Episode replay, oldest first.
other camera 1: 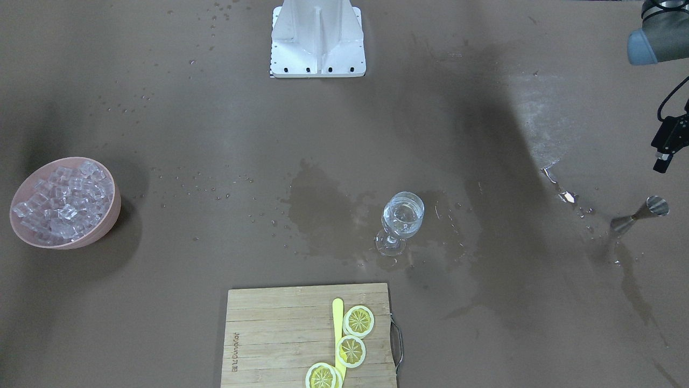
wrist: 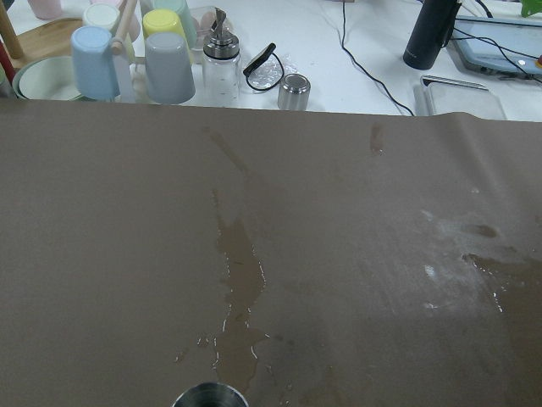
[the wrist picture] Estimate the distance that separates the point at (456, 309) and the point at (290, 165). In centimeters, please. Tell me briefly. That's roughly 25.3 cm.
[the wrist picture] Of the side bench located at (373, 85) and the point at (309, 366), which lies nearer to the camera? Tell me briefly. The point at (309, 366) is nearer the lens.
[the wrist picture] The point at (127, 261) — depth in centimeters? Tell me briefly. Roughly 40.1 cm from the viewpoint.
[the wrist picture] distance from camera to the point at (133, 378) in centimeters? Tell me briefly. That's 33.4 cm.
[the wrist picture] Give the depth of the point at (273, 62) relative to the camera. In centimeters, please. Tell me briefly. 82.3 cm.
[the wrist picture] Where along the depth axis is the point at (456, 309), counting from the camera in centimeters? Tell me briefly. It's roughly 40.6 cm from the lens.
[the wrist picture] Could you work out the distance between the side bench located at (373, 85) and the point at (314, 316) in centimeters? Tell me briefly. approx 59.4 cm
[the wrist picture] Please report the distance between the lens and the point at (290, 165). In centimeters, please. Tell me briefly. I'd say 50.9 cm.
